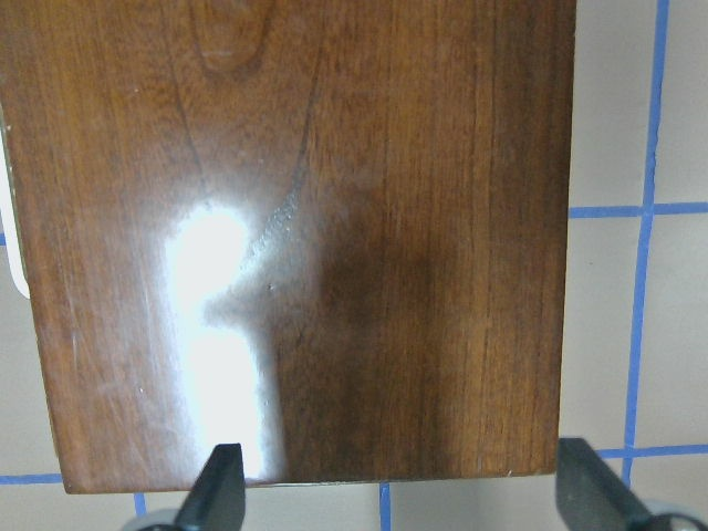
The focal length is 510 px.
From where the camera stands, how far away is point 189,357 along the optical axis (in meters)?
0.253

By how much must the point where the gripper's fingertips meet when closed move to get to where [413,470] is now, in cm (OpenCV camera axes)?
(1.7, 4.8, 10.7)

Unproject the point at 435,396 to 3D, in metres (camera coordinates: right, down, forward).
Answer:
(0.040, 0.065, 0.259)

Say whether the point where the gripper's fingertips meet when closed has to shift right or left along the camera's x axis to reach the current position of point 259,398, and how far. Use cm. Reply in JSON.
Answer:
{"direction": "left", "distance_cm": 6.1}

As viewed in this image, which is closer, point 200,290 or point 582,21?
point 200,290

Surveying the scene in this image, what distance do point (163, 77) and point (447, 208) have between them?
0.141m

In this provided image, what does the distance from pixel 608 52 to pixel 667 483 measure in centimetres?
42.0

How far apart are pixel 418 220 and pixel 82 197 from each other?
0.512ft

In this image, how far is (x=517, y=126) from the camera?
23.4cm

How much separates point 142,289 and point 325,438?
0.117 metres

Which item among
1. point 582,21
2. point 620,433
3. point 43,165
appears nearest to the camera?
point 43,165

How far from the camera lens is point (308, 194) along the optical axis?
238 millimetres

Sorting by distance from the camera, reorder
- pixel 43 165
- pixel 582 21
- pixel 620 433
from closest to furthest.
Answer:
1. pixel 43 165
2. pixel 582 21
3. pixel 620 433

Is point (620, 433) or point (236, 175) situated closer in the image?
point (236, 175)

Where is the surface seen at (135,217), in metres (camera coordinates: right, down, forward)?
(-0.103, -0.023, 0.239)

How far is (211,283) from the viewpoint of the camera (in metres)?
0.246

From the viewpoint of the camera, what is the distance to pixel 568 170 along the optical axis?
0.239m

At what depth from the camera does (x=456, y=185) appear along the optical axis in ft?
0.783

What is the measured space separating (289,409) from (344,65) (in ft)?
0.548

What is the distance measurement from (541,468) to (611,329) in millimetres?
258

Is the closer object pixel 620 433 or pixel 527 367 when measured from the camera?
pixel 527 367

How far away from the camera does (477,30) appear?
226mm

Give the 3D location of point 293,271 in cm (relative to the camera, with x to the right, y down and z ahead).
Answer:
(-3.0, 0.2, 24.6)

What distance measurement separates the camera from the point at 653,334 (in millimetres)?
482

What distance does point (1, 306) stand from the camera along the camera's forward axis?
0.463 metres

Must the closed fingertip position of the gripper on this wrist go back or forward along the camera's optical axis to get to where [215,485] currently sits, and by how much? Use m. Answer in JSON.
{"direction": "back", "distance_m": 0.039}

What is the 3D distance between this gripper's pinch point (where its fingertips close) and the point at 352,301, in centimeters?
9.9
